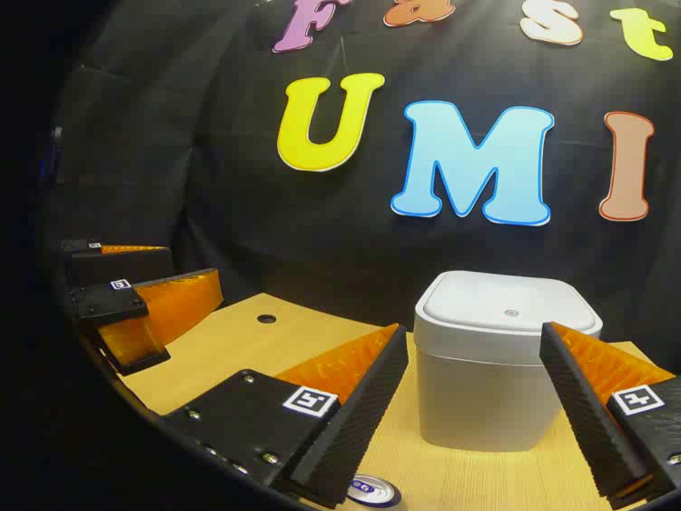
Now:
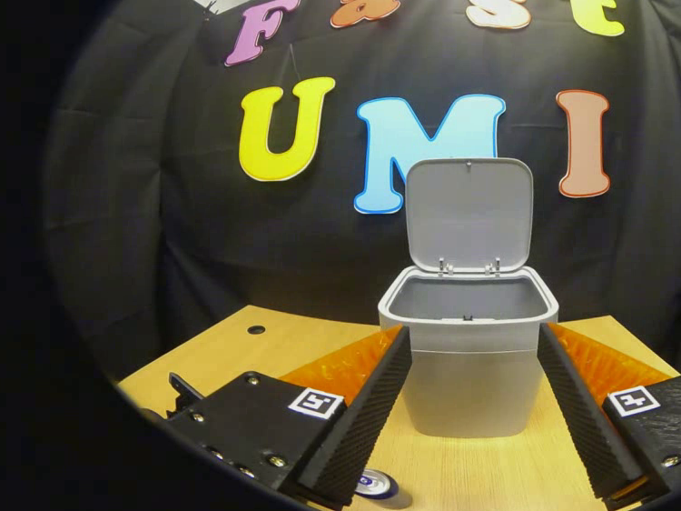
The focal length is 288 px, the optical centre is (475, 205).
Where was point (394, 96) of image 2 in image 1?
[443, 100]
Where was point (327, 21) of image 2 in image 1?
[380, 18]
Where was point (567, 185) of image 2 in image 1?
[607, 207]
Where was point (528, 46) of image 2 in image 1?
[579, 64]
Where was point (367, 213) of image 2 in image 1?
[403, 214]
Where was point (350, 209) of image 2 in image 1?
[387, 209]
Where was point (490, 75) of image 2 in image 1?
[540, 89]
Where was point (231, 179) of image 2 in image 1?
[265, 164]
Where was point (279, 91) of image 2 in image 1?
[326, 82]
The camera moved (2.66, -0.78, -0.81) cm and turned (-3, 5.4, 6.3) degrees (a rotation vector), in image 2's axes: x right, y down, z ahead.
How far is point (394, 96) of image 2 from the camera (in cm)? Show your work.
Same point in image 1: (443, 100)
Lens distortion: too large to triangulate
Estimated depth ≈ 61.5 cm
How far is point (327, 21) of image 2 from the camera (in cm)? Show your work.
Same point in image 1: (380, 18)
Lens distortion: too large to triangulate
Estimated depth ≈ 59.8 cm
